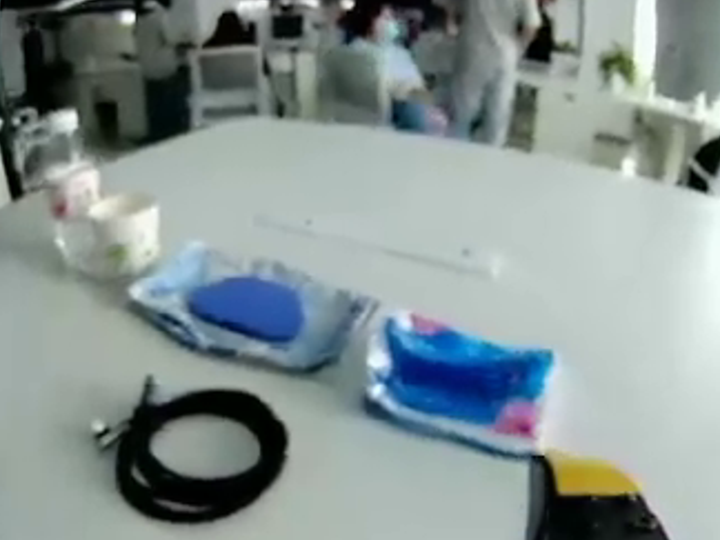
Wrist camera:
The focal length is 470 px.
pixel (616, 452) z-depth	0.286 metres.
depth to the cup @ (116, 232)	0.396 metres.
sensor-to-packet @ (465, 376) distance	0.325 metres.
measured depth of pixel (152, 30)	2.941 metres.
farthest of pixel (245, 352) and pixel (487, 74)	Pixel (487, 74).
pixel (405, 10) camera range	3.050 metres.
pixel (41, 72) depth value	3.845 metres.
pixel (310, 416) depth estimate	0.310 metres.
